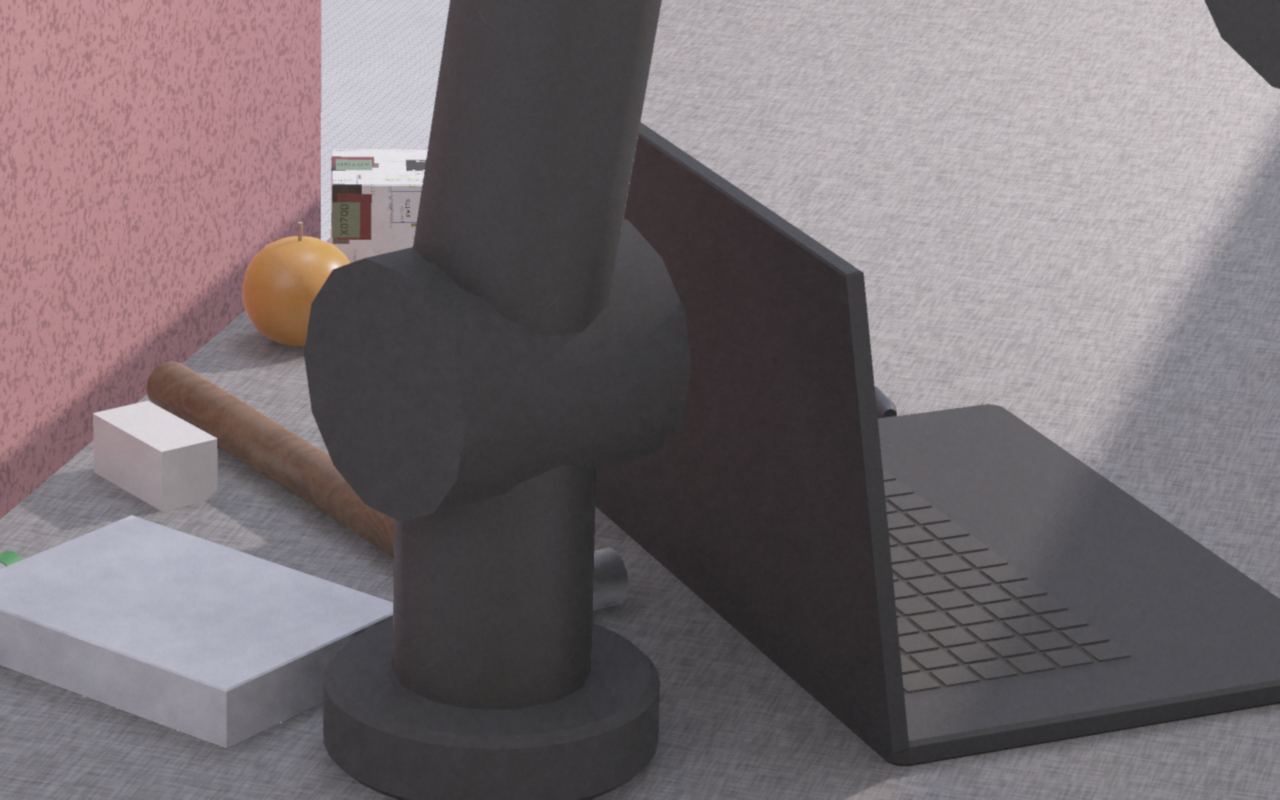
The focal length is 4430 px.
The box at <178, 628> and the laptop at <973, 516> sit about 1.3 feet from each other.
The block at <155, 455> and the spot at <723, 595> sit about 1.0 feet from each other.
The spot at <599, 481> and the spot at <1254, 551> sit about 1.0 feet from each other.
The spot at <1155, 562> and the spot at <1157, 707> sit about 0.5 feet from each other.
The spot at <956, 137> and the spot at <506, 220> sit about 3.4 feet from each other.
